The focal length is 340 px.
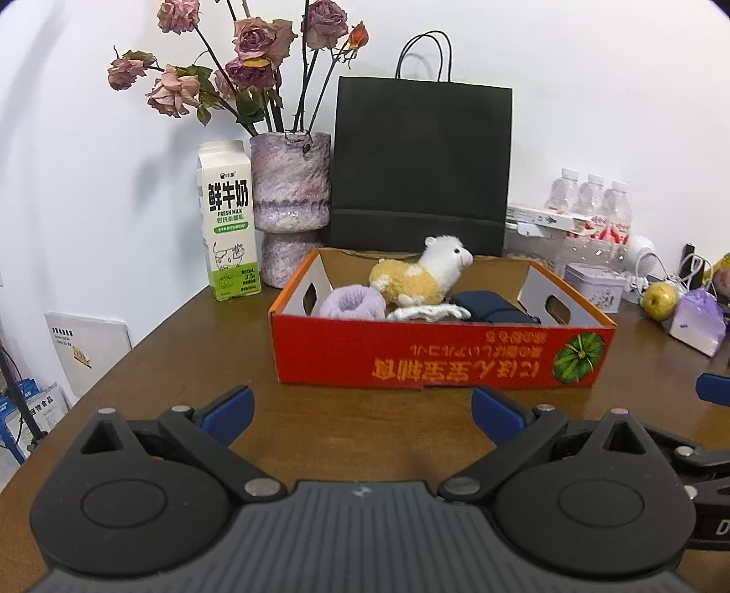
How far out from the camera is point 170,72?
30.7 cm

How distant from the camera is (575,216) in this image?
0.419 m

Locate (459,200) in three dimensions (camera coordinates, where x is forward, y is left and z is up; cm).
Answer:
(45.7, -13.6, 14.6)

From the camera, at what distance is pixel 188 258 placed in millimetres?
646

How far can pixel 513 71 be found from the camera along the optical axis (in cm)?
46.2

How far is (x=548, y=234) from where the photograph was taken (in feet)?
1.499

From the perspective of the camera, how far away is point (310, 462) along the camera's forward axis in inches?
8.71

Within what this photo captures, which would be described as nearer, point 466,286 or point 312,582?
point 312,582

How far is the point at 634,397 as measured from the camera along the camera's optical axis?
269 millimetres

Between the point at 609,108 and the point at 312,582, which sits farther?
the point at 609,108

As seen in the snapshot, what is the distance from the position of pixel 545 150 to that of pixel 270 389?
0.592m

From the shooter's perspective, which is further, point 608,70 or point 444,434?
point 608,70

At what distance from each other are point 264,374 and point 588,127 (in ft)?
2.245

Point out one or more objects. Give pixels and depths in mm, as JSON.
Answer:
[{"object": "table", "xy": [191, 365], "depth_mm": 326}, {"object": "black paper bag", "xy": [419, 164], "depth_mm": 445}, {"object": "white cloth", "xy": [428, 313], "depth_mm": 283}, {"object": "white-and-green milk carton", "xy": [228, 219], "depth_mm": 448}, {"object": "cardboard box", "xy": [437, 356], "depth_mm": 282}, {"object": "lilac fuzzy roll", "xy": [351, 303], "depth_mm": 362}]

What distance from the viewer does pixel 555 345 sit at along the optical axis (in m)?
0.274

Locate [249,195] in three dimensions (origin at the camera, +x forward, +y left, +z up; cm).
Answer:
(45.4, 16.4, 15.6)

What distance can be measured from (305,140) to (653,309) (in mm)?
633

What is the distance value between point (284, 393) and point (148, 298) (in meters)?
0.597
